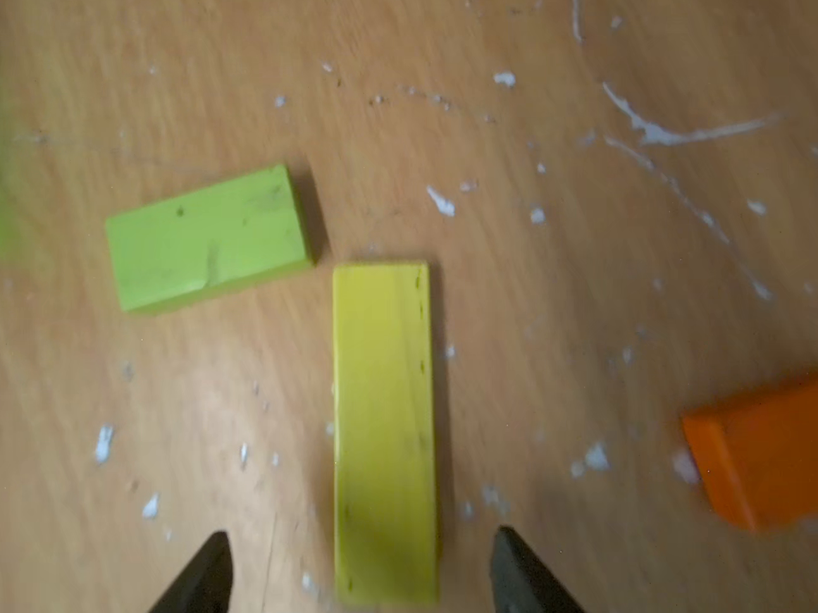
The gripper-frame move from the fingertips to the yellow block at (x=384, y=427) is 9 mm right, 8 mm up and 30 mm forward.
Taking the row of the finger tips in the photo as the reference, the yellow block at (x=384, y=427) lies above it.
